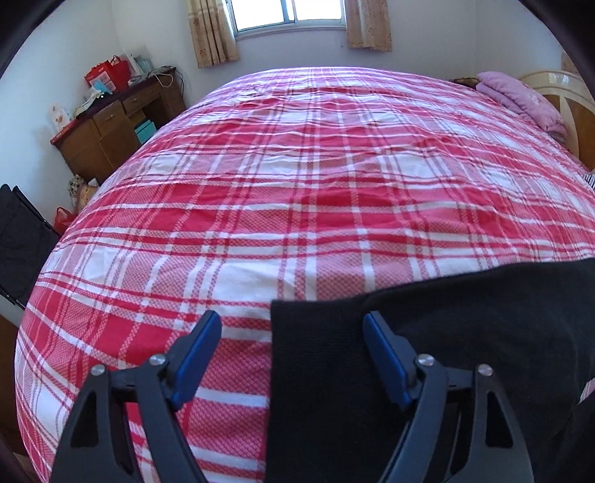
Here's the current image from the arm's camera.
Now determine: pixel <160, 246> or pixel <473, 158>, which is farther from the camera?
Pixel <473, 158>.
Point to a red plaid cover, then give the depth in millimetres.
<298, 186>, 216 mm
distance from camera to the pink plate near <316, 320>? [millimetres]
Not in this picture.
